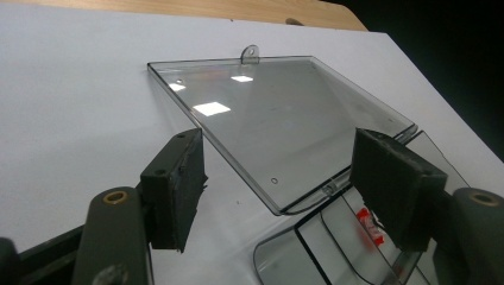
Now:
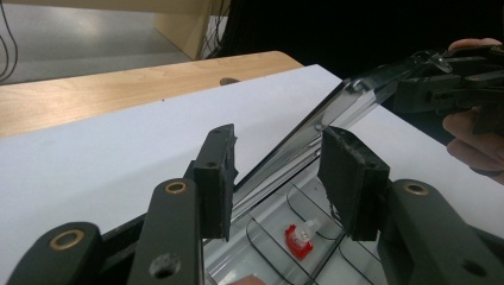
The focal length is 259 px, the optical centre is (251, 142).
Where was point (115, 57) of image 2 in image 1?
out of view
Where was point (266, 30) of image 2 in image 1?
out of view
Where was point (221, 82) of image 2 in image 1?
[287, 21]
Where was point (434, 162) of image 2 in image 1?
[492, 175]
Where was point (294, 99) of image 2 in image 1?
[364, 64]
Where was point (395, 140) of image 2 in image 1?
[456, 141]
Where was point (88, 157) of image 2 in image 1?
[144, 62]
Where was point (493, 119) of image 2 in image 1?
out of view
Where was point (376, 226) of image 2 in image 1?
on the gripper
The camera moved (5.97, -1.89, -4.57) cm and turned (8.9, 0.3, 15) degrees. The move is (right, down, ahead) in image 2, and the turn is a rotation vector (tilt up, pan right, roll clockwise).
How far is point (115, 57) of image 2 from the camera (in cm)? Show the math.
Match in image 1: out of view, so can't triangulate
Estimated depth: about 162.8 cm
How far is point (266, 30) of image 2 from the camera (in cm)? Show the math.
Match in image 1: out of view, so can't triangulate
Estimated depth: about 127.7 cm
